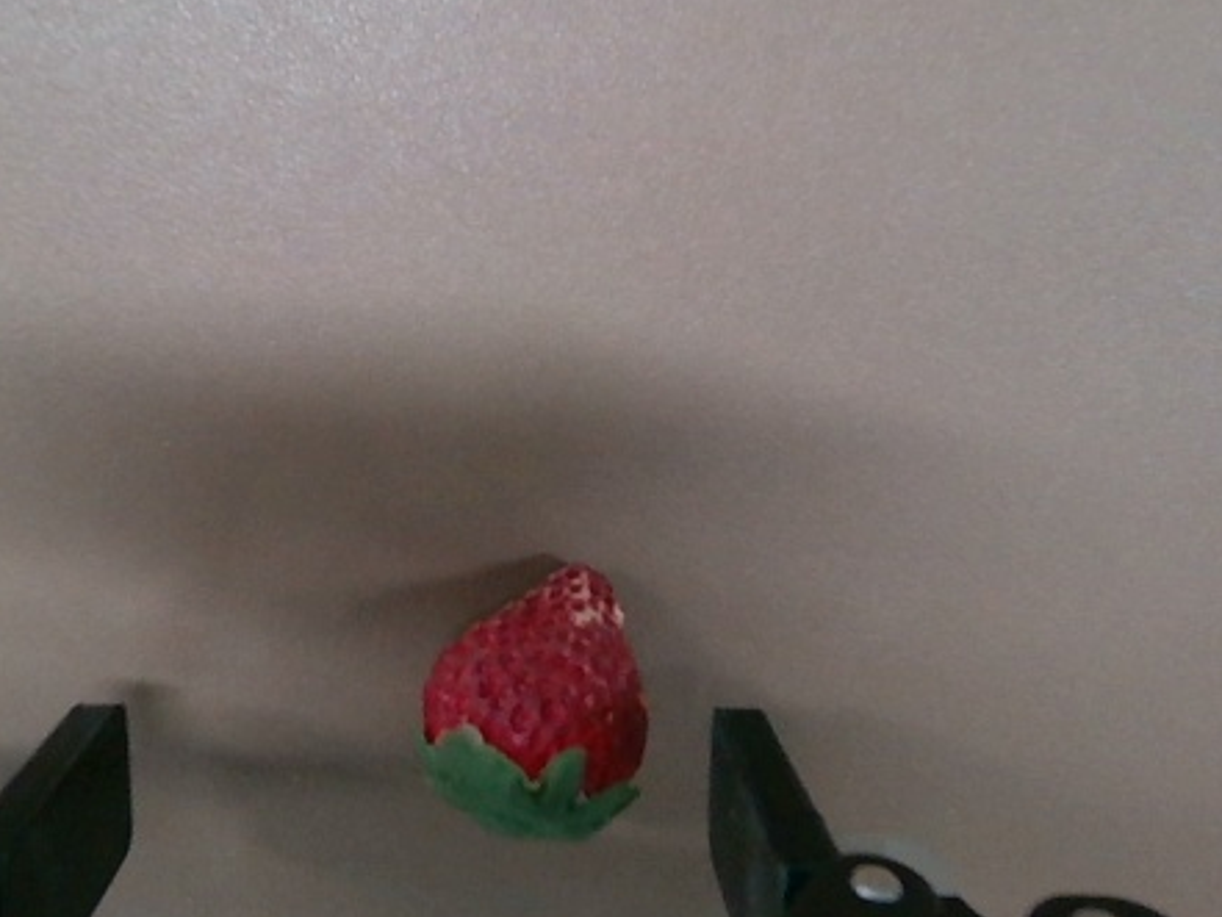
Edge to edge, the strawberry spans three centimetres.
